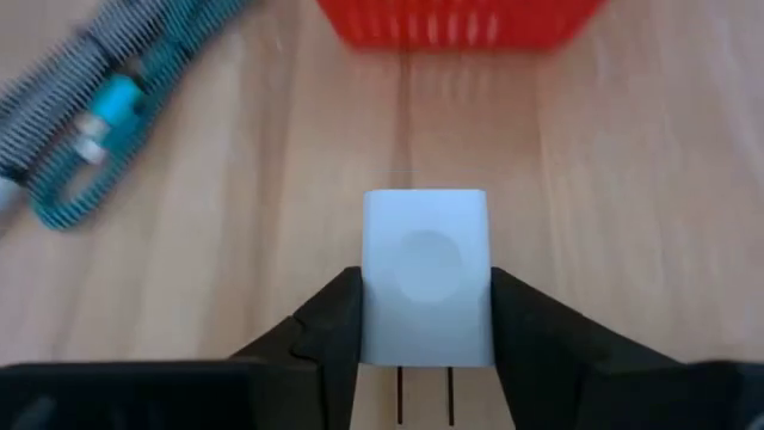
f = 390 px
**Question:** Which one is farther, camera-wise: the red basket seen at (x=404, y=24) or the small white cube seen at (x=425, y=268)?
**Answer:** the red basket

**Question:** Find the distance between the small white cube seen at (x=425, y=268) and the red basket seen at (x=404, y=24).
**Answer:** 9.2 cm

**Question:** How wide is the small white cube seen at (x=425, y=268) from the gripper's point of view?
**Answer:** 3.1 cm

